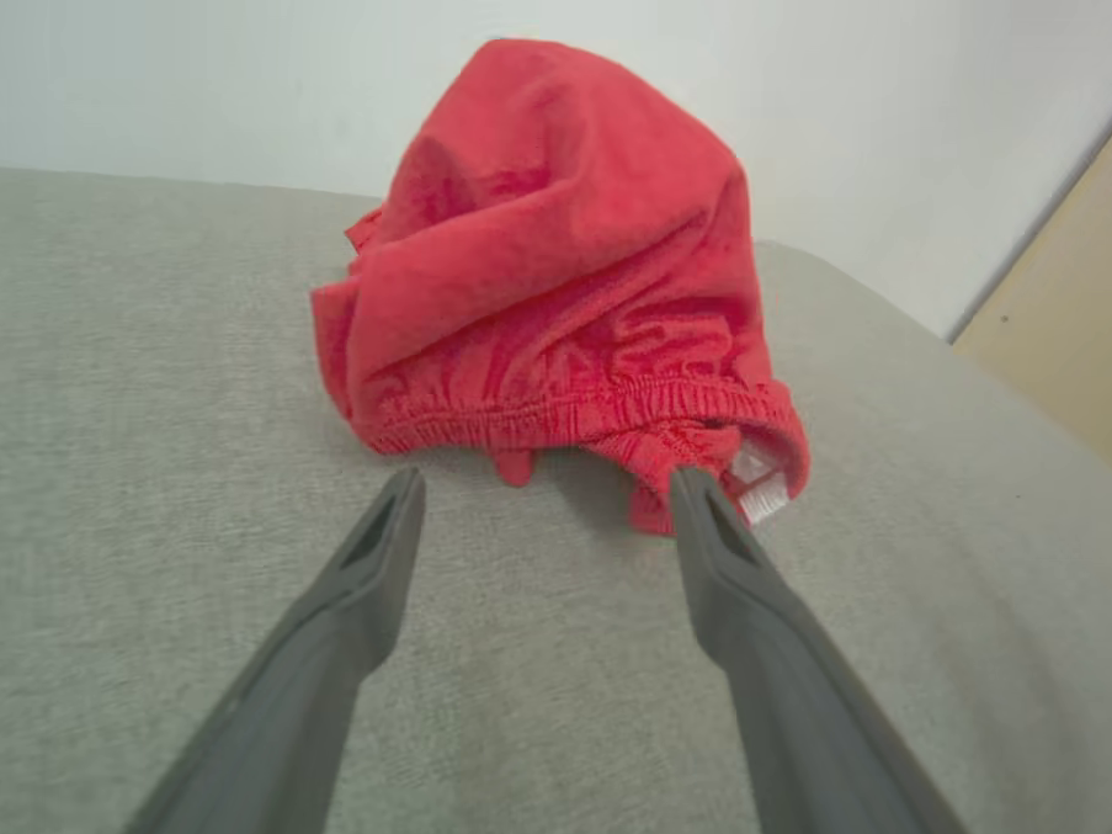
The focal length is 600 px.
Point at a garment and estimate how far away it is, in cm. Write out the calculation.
Pixel: (542, 318)
Edges: (541, 447), (648, 85)
Size in the image = sqrt((648 - 541)^2 + (447 - 85)^2) = 377 px
Physical size ≈ 11.9 cm
Depth = focal length * physical size / size in the image = 600 * 11.9 / 377 = 18.9 cm
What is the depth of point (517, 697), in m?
0.17
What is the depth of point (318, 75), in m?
0.49
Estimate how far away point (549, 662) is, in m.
0.18
